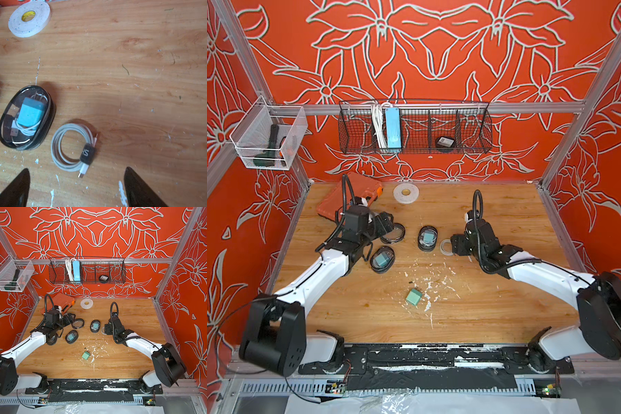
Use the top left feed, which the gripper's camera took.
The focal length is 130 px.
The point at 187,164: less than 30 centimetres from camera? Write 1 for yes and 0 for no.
1
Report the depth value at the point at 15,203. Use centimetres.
6.5 centimetres
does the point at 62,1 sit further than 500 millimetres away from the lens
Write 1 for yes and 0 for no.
0
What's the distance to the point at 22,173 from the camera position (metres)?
0.076 metres
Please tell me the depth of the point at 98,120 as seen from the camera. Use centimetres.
22.3 centimetres
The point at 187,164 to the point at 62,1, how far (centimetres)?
44.7 centimetres
